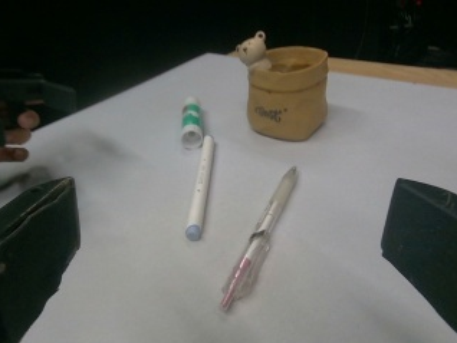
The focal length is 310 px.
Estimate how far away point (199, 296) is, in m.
0.207
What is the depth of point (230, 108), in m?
0.423
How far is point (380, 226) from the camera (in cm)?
22.1
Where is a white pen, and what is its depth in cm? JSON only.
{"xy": [201, 187], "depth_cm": 28.3}
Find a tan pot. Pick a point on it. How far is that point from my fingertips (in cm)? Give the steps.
Where the fingertips would meet: pixel (222, 190), depth ≈ 11.2 cm
Tan pot: pixel (286, 102), depth ≈ 30.2 cm
Ahead = object depth - fingertip depth = 30.2 - 11.2 = 19.0 cm
Right of the fingertips ≈ 7.7 cm
Down from the fingertips ≈ -7.4 cm
Distance = √(ahead² + right² + down²) = √(19.0² + 7.7² + (-7.4)²) = 21.8 cm
